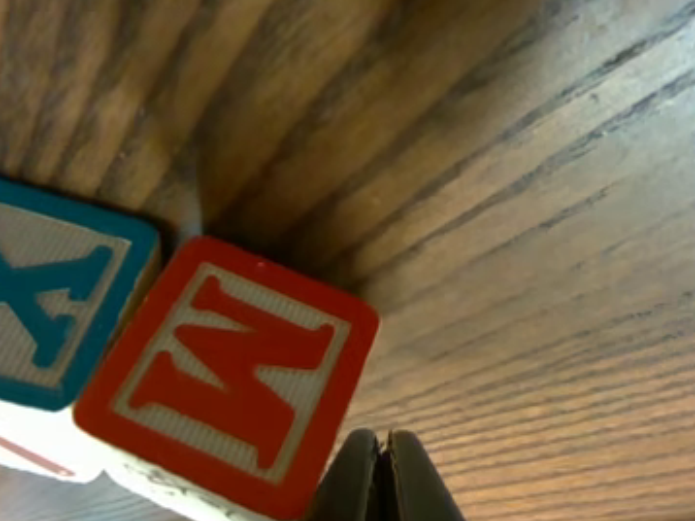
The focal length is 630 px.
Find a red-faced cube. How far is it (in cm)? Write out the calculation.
Position in the image: (220, 387)
Endpoints: (118, 339), (335, 435)
Apparent span = sqrt((335 - 118)**2 + (435 - 339)**2) = 237 px
Real span ~ 3.0 cm
Depth = focal length * real span / apparent span = 630 * 3.0 / 237 = 8.0 cm
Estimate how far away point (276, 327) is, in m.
0.09
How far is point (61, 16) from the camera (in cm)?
6.6
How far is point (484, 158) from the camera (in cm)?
7.3
